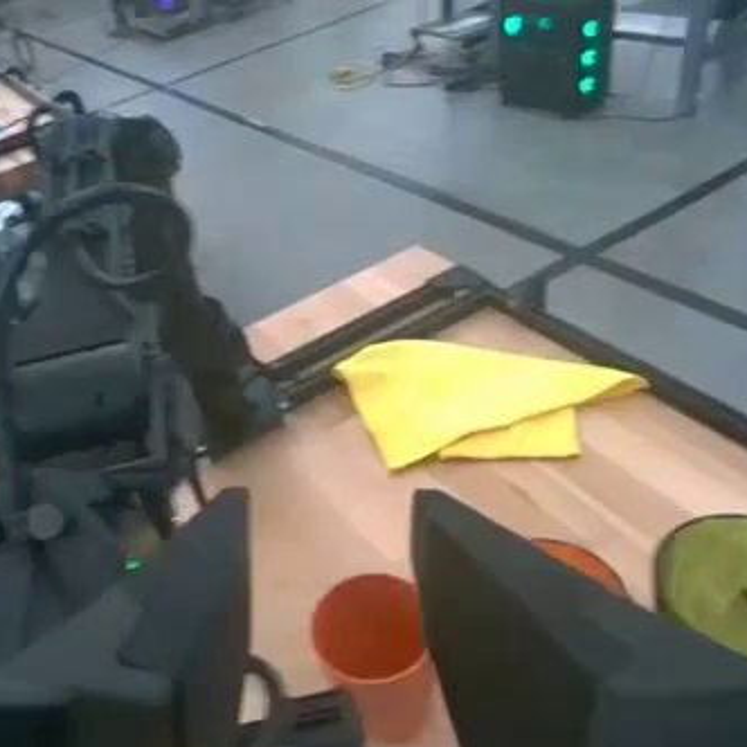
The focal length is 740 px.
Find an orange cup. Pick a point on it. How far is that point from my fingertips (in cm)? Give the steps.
Where the fingertips would meet: at (348, 531), depth ≈ 10.9 cm
Orange cup: at (365, 626), depth ≈ 48.9 cm
Forward = object depth - fingertip depth = 48.9 - 10.9 = 38.0 cm
Right of the fingertips ≈ 4.8 cm
Down from the fingertips ≈ 12.8 cm
Total distance = √(forward² + right² + down²) = √(38.0² + 4.8² + 12.8²) = 40.4 cm
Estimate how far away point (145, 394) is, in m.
0.319
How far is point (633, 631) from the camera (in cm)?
6.8
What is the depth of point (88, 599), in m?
0.243
